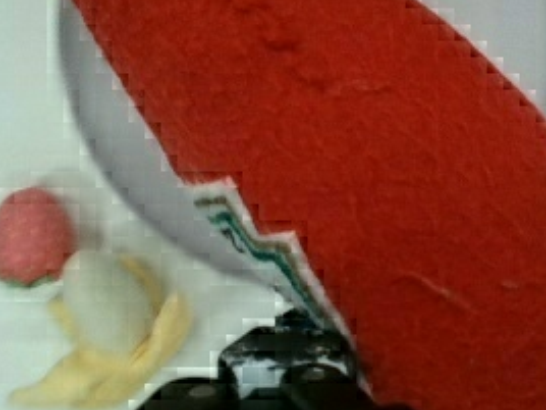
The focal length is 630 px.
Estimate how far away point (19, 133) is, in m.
0.32
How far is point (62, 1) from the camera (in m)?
0.32
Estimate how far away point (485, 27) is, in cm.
33.6
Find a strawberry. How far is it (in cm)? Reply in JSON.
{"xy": [31, 239], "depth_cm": 28.5}
